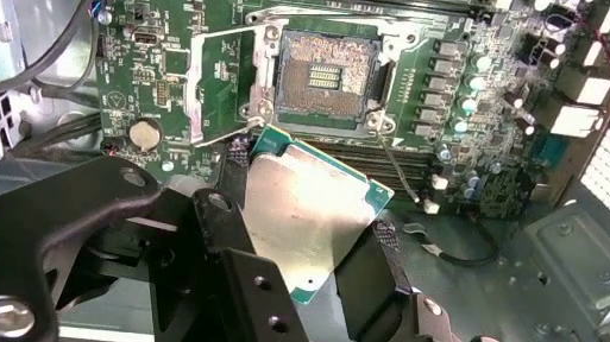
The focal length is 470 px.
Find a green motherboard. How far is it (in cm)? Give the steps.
Location: (426, 59)
Edges: (100, 85), (558, 85)
Span in the image = 558 − 100 = 458 px
Actual span ≈ 28.9 cm
Distance = focal length × actual span / span in the image = 470 × 28.9 / 458 = 29.7 cm
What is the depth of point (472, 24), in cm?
27.3
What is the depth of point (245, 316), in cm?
7.8
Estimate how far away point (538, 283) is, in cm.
27.4
